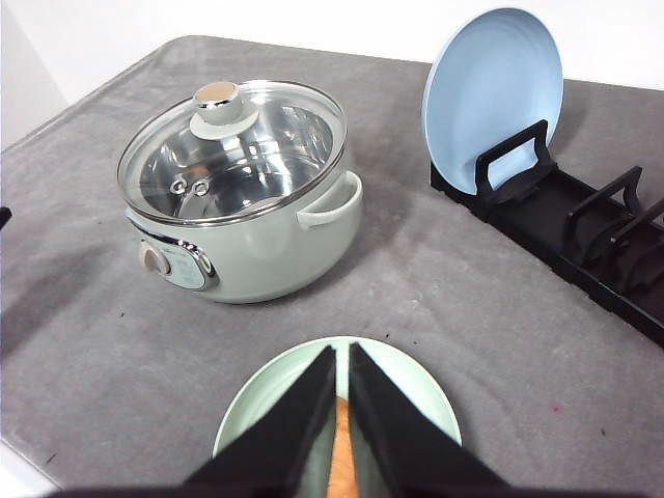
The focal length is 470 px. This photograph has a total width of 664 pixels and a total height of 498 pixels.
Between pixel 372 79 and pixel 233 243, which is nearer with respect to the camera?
pixel 233 243

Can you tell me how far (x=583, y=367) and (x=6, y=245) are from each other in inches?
28.15

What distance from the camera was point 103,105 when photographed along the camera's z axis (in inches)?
34.58

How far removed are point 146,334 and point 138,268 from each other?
0.106 m

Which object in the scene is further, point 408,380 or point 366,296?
point 366,296

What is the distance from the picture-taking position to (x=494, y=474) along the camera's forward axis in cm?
7.0

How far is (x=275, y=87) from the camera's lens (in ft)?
1.800

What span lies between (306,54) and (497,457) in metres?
0.778

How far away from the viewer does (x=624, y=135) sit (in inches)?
24.35

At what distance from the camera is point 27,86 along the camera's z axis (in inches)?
54.70

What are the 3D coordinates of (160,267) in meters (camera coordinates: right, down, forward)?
(-0.177, 0.019, 0.460)

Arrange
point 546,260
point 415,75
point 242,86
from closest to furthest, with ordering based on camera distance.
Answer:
point 546,260
point 242,86
point 415,75

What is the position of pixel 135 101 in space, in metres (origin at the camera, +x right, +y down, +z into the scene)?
(-0.381, -0.271, 0.873)

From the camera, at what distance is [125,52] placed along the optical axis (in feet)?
3.960

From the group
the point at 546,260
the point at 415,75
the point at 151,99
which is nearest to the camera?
the point at 546,260

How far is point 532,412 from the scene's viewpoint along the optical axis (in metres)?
0.398

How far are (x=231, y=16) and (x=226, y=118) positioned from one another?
637 millimetres

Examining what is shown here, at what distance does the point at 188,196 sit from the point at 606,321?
0.454 metres

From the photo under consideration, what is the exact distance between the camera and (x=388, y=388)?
0.098m

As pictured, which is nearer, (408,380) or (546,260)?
(408,380)

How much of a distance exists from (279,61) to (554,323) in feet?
2.294

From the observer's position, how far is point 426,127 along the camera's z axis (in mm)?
489

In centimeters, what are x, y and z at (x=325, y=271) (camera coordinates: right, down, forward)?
(-1.7, 2.5, 50.1)
